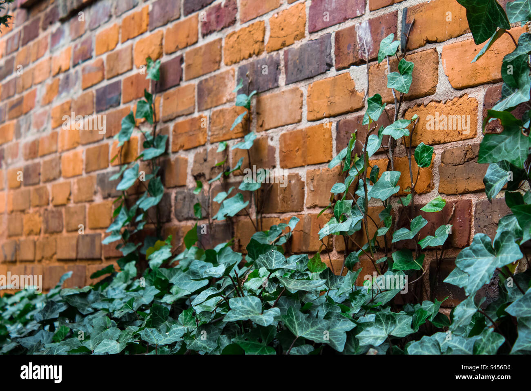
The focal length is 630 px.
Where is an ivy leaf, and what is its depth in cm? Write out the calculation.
Position in the image: (486, 259)
Edges: (463, 286), (513, 238)
Span in the image = √((513 − 463)² + (286 − 238)²) = 69 px
True span ≈ 9.4 cm
Depth = focal length × true span / span in the image = 630 × 9.4 / 69 = 85.8 cm
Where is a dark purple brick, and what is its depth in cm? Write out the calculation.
Position in the image: (308, 59)
Edges: (286, 74), (331, 44)
Span in the image = √((331 − 286)² + (74 − 44)²) = 54 px
True span ≈ 10.6 cm
Depth = focal length × true span / span in the image = 630 × 10.6 / 54 = 123.7 cm
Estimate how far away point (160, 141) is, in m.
1.516
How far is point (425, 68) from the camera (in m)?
1.068
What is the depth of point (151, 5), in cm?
160.3
